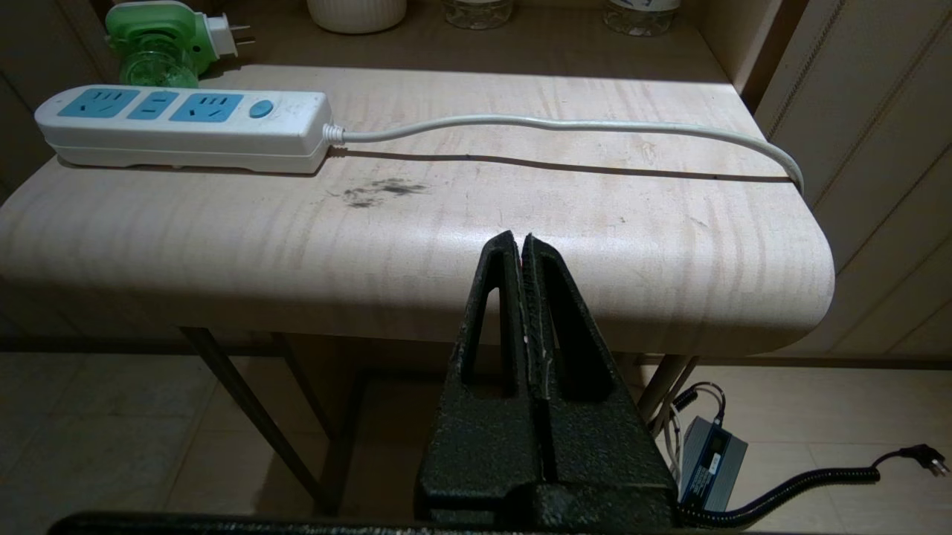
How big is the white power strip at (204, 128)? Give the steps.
Actual span: about 16.6 cm
Edges: (37, 123), (323, 133)
Apparent span = sqrt((323 - 37)^2 + (133 - 123)^2) = 286 px
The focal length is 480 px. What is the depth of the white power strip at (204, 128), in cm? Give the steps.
Depth = focal length * actual span / apparent span = 480 * 16.6 / 286 = 27.9 cm
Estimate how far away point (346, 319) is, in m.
0.285
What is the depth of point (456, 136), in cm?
32.2
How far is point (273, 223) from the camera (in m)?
0.272
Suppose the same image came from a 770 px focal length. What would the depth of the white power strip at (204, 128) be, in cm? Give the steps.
Depth = focal length * actual span / apparent span = 770 * 16.6 / 286 = 44.7 cm
